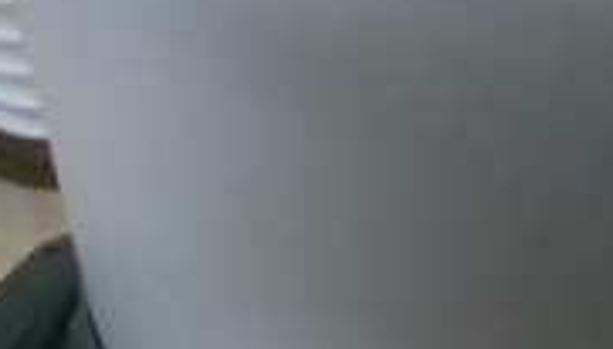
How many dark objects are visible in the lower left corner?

One dark object is visible in the lower left corner.

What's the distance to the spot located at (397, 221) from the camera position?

Around 4.7 centimetres.

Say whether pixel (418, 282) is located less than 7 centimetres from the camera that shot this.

yes

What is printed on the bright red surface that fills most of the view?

The surface filling most of the view is plain grey rather than bright red, and no printing is visible on it.

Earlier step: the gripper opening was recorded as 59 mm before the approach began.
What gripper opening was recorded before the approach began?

59 mm

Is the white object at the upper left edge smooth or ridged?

The white object at the upper left edge appears ridged.

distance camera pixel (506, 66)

About 4.2 centimetres.

